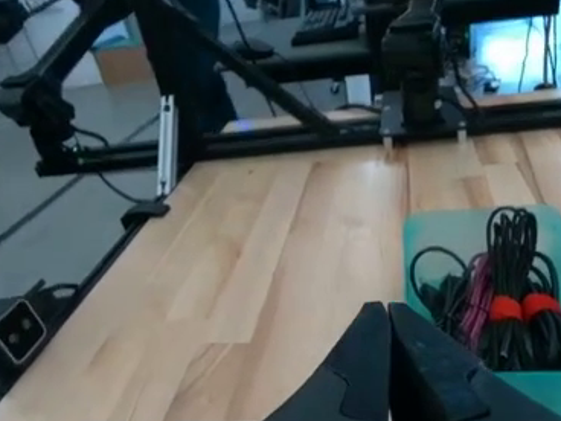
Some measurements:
Prompt: Can you see whether pixel (558, 377) or pixel (467, 299) is farther from the camera?
Response: Pixel (467, 299).

Prompt: Is pixel (448, 130) further back in the scene than pixel (218, 327)?
Response: Yes.

Prompt: Determine whether pixel (224, 257) is positioned farther from the camera than pixel (532, 139).
Response: No.

Prompt: How far from the camera would you say pixel (456, 185) is?
Response: 0.580 meters.

